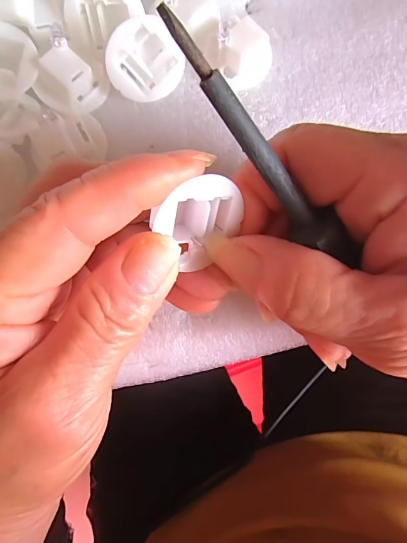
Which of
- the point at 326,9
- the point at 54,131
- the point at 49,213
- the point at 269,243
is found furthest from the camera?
the point at 326,9

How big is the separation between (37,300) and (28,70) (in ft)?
0.337

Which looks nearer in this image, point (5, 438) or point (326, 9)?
point (5, 438)

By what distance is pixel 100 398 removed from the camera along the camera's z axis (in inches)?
4.23

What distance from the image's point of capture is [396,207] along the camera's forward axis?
9.3 cm

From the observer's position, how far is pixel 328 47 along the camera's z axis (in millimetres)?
171

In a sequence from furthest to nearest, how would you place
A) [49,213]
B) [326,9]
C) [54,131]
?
[326,9] > [54,131] > [49,213]

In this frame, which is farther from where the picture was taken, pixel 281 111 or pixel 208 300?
pixel 281 111

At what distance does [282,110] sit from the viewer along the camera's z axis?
6.65 inches

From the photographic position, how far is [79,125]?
161mm

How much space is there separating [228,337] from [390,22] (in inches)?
6.40

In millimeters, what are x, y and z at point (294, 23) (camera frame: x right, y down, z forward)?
(42, -115, 173)

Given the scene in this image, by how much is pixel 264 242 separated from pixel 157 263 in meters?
0.034

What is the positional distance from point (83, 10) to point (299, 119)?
102 millimetres

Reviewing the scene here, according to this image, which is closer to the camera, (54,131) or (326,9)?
(54,131)

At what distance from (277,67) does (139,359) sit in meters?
0.147

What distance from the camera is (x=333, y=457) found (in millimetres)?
287

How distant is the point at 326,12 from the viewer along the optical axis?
0.173 meters

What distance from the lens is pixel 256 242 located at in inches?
4.53

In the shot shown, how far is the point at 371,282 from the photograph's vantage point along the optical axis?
0.336 feet

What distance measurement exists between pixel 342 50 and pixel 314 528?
26.7 cm

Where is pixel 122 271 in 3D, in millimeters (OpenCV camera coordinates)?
(-23, 0, 106)

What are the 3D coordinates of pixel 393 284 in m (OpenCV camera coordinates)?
(0.051, 0.003, 0.100)
